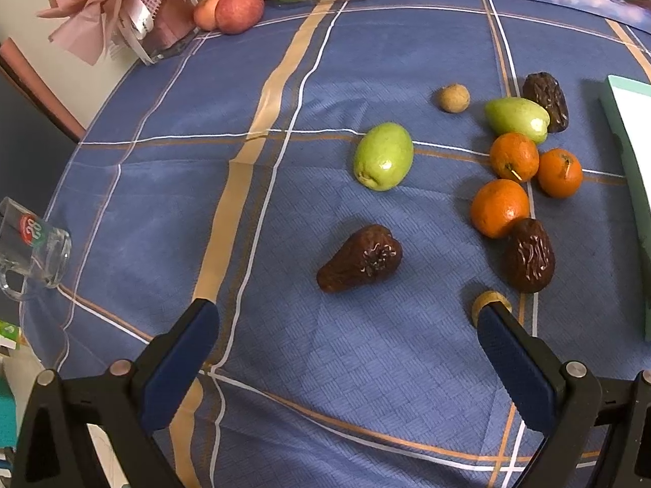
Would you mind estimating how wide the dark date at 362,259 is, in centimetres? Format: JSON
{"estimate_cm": 2.9}

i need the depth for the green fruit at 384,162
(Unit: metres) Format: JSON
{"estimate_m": 0.199}

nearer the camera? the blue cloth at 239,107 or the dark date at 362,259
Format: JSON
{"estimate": "dark date"}

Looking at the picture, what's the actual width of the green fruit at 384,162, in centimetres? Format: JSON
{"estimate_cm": 3.9}

